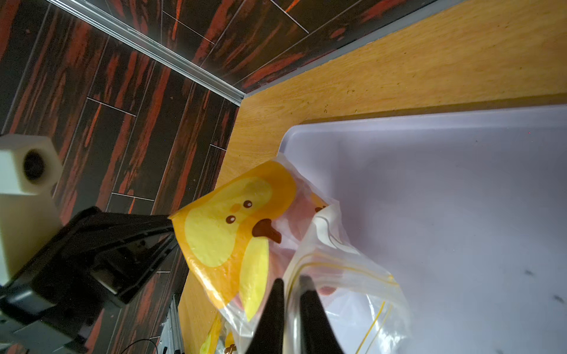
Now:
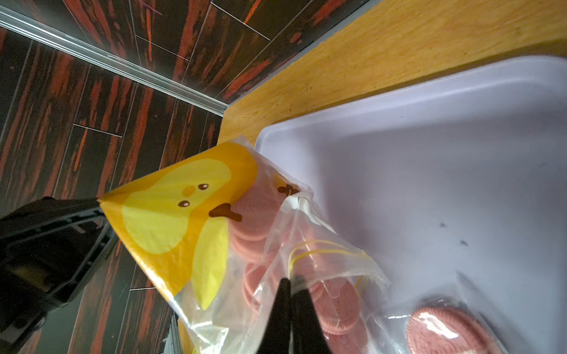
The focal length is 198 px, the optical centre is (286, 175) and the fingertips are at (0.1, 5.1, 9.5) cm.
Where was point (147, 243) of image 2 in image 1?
[203, 257]
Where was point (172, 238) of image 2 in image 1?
[222, 253]
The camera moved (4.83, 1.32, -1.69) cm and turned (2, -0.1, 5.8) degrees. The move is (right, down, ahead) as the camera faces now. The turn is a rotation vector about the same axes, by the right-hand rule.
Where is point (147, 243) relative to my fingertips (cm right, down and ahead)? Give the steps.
Same point in image 1: (203, 257)
Lens distortion: small
Corrected for the turn = (203, 257) rotated by (-2, 0.1, -5.8) degrees = (211, 273)
Parallax in x = 211 - 147 = 64 px
Pixels from centre = 211 - 286 = -75 px
Depth = (focal length * move right - pixels from centre * move ahead) / parallax = (198 * 4.83 - (-75) * (-1.69)) / 64 = (956.34 - 126.75) / 64 = 829.59 / 64 = 13.0 cm
Right of the camera: about -9.2 cm
Down from the camera: about 4.2 cm
Offset = (right, down, depth) - fingertips = (-9.2, 4.2, 13.0) - (0.1, 5.1, 9.5) = (-9.3, -0.9, 3.5) cm
Would the fingertips close on that exact spot? no
